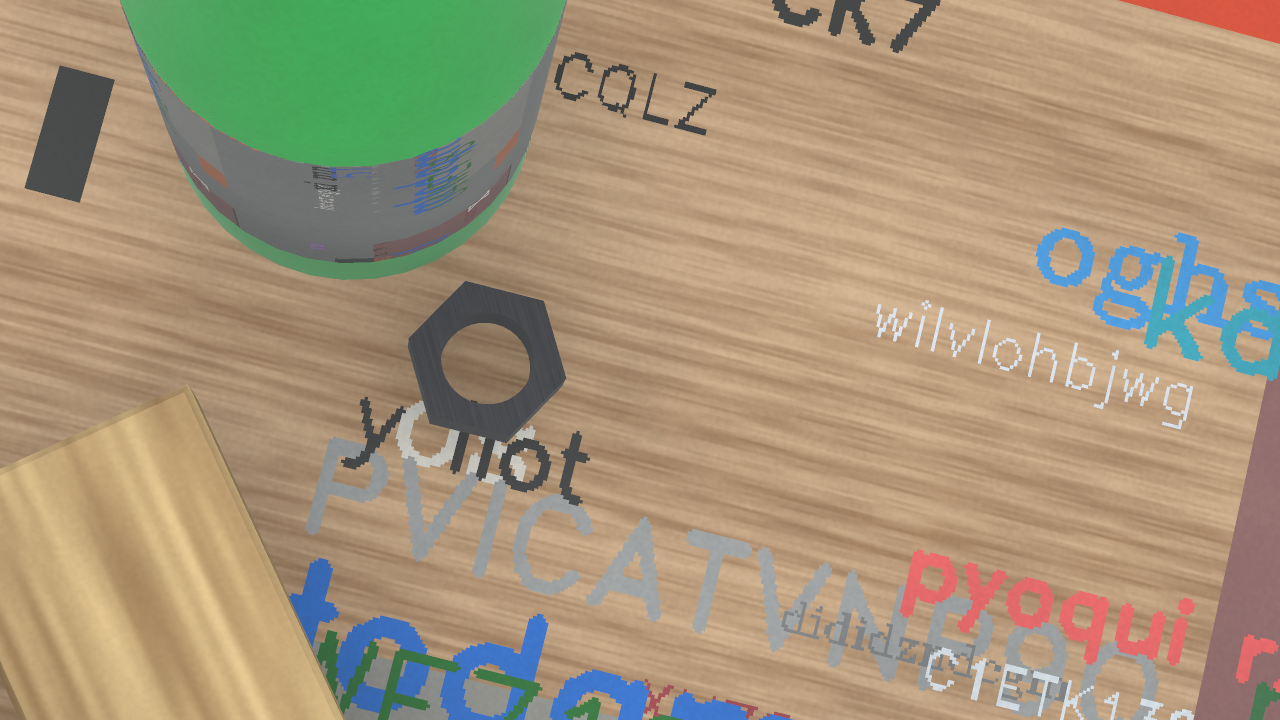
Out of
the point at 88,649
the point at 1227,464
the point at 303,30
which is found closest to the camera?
the point at 303,30

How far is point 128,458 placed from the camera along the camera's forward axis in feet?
1.167

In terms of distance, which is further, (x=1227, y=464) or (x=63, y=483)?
(x=1227, y=464)

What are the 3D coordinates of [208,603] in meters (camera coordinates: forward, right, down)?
(0.354, -0.056, 0.032)

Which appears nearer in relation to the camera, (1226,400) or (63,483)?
(63,483)

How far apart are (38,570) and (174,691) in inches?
0.92

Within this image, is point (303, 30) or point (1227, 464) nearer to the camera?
point (303, 30)

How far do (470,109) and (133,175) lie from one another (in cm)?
10.2

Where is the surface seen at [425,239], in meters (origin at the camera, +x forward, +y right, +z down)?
(0.363, -0.028, -0.016)

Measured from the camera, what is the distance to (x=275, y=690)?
35.4 centimetres

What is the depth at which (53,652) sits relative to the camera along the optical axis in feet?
1.154

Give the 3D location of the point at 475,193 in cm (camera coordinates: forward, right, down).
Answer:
(35.1, -2.1, -2.1)

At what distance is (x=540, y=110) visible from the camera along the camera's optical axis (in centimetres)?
38.9

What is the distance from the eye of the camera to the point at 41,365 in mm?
378

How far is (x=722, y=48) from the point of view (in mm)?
393

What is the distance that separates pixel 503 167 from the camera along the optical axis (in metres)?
0.352

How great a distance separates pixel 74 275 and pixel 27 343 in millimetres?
11

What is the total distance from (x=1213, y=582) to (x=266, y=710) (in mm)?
136

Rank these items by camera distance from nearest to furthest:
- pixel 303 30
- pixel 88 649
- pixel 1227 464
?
pixel 303 30 → pixel 88 649 → pixel 1227 464

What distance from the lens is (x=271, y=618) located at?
35.5 cm

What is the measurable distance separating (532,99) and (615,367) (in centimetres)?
6.6

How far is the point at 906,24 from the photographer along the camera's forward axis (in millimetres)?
396
